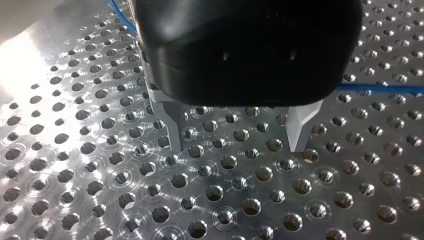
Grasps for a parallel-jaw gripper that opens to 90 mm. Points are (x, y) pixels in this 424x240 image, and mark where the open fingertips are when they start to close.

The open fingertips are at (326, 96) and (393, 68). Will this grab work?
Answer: No

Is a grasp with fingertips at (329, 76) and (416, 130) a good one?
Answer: Yes

